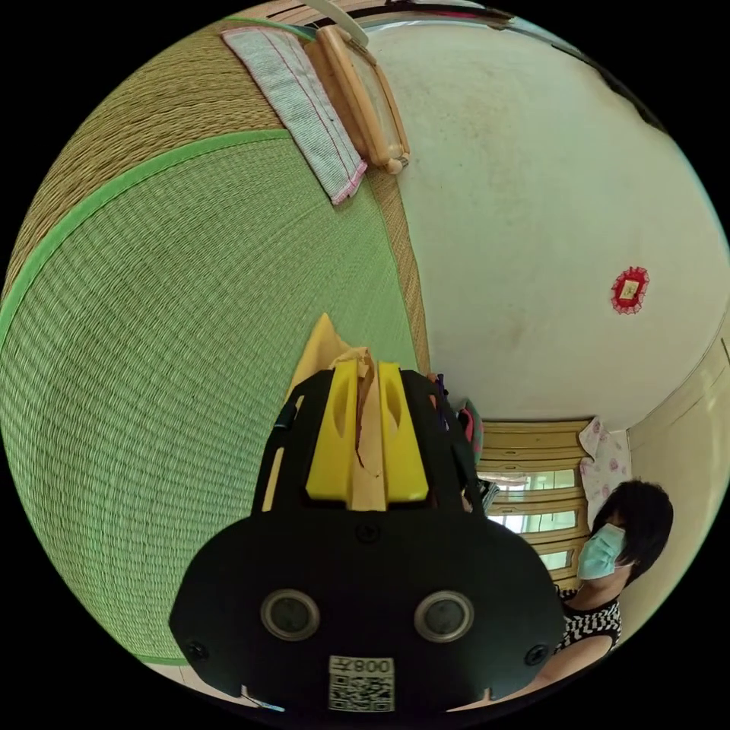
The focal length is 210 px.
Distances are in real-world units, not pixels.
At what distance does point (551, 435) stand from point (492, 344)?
1.74 metres

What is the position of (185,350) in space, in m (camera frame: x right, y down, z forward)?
(-0.151, -0.017, 0.137)

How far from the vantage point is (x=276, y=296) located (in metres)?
0.23

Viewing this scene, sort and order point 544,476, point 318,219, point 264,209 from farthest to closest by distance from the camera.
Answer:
point 544,476
point 318,219
point 264,209

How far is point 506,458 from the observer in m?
2.01

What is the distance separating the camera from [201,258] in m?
0.14

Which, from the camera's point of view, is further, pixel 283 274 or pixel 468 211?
pixel 468 211

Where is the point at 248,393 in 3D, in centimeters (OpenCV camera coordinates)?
(-12.8, 2.4, 20.5)

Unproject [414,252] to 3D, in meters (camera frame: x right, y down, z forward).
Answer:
(0.227, -0.582, 0.945)

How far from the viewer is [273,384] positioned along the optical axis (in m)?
0.24

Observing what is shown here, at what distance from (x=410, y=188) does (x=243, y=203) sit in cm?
83.6

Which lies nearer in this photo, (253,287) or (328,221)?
(253,287)

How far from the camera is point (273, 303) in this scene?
23.1cm

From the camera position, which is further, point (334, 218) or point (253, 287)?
point (334, 218)

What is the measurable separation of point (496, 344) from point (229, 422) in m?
1.52

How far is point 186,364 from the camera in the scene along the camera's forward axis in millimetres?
139

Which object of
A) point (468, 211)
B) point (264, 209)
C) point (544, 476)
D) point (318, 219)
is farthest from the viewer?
point (544, 476)

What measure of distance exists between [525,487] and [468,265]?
2.36 m

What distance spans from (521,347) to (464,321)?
0.48 m

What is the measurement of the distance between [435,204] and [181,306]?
38.58 inches

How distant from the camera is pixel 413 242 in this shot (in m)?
0.90

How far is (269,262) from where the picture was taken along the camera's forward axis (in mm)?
216

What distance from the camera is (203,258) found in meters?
0.14
